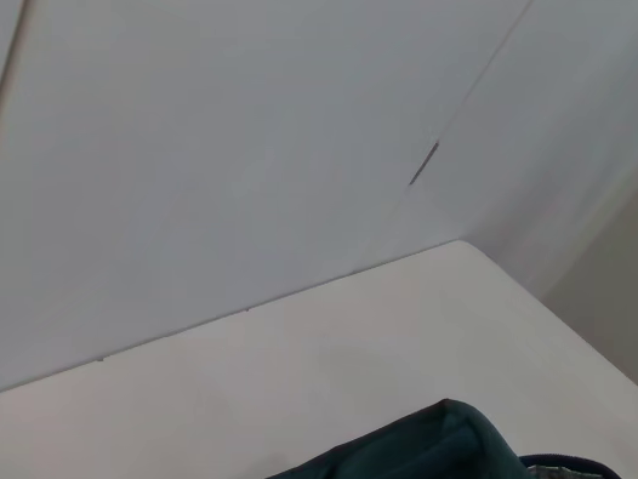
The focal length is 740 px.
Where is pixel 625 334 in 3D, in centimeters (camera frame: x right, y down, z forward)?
(71.5, 22.1, 172.3)

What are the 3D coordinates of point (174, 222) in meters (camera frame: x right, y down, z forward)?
(-0.080, -0.009, 0.412)

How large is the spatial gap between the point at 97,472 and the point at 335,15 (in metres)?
0.272

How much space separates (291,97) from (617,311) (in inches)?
59.59

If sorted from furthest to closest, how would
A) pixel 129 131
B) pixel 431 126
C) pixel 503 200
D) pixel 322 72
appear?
pixel 503 200 → pixel 431 126 → pixel 322 72 → pixel 129 131

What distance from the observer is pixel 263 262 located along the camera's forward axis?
1.732ft

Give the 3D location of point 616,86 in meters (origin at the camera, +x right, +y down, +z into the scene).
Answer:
(0.341, -0.176, 0.849)

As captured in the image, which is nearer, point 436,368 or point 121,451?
point 121,451

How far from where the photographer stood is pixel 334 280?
653 mm

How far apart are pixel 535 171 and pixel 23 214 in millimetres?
665

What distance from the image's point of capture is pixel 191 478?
1.391 feet

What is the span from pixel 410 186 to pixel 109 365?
289mm

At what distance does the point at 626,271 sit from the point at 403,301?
3.884ft

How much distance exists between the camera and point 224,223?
0.451m

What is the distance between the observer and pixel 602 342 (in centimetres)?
175.6

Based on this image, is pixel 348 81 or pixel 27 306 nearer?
pixel 27 306

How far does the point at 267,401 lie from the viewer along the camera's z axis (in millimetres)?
500

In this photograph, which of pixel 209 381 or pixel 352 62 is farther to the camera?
pixel 209 381

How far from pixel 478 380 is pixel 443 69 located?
0.916 ft

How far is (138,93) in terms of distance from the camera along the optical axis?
325mm

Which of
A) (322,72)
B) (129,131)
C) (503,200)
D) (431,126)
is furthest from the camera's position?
(503,200)

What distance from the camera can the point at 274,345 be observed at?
549 millimetres

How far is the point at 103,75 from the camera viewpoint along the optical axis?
1.000 feet
